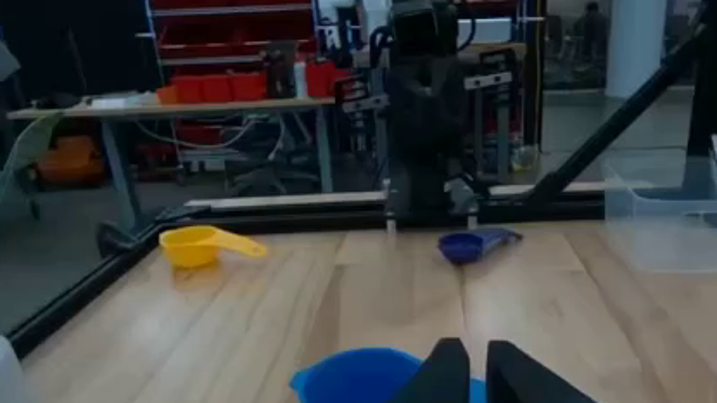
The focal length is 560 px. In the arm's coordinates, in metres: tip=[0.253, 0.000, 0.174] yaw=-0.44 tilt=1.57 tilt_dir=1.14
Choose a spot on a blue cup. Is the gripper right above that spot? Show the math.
Blue cup: at (349, 386)
Spot straight below the gripper: below the image
Error right in the image ≈ -0.076 m
Error up in the image ≈ 0.234 m
Image right, in the arm's axes = (cos(yaw), sin(yaw)) = (cos(-0.44), sin(-0.44)) = (0.905, -0.426)
Image up, in the arm's axes = (-sin(yaw), cos(yaw)) = (0.426, 0.905)
Move = error right · image right + error up · image up = -0.076 · (0.905, -0.426) + 0.234 · (0.426, 0.905) = (0.031, 0.244) m
Target = tip + move = (0.253, 0.000) + (0.031, 0.244) = (0.284, 0.244) m
Distance to move = √(0.031² + 0.244²) = 0.246 m
Lined up (within 0.02 m)? 0.246 ≥ 0.02, so no
